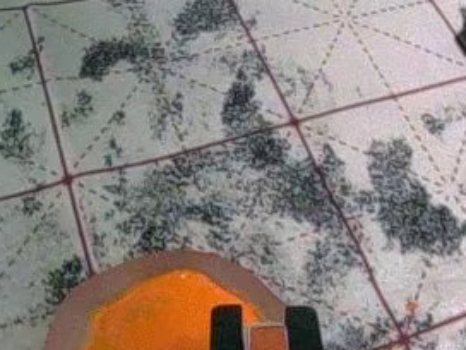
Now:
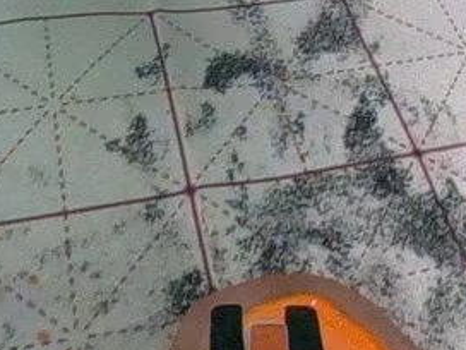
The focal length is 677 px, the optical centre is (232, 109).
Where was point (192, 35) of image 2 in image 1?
[68, 26]
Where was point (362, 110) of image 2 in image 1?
[240, 85]
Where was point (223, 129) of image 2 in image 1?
[101, 116]
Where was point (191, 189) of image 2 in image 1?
[68, 178]
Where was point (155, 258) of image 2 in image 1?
[34, 250]
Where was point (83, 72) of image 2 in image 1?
out of view
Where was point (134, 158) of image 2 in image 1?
[10, 153]
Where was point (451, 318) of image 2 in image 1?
[329, 278]
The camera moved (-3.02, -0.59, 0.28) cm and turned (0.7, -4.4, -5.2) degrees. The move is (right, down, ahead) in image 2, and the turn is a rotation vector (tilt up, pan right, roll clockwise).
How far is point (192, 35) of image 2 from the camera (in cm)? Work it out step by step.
Match in image 1: (68, 26)
Lens distortion: small
Without the rotation = (68, 26) rotated by (-0.7, 4.4, 5.2) degrees = (130, 24)
Shift in x = 130 - 192 = -62 px
Pixels from centre = 130 - 232 = -102 px
Depth = (focal length * move right - pixels from centre * move ahead) / shift = (677 * (-3.02) - (-102) * 0.28) / (-62) = (-2044.54 - (-28.56)) / (-62) = -2015.98 / (-62) = 32.5 cm
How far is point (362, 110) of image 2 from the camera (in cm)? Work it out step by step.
Match in image 1: (240, 85)
Lens distortion: small
Without the rotation = (240, 85) rotated by (-0.7, 4.4, 5.2) degrees = (294, 96)
Shift in x = 294 - 362 = -68 px
Pixels from centre = 294 - 232 = 62 px
Depth = (focal length * move right - pixels from centre * move ahead) / shift = (677 * (-3.02) - 62 * 0.28) / (-68) = (-2044.54 - 17.36) / (-68) = -2061.9 / (-68) = 30.3 cm
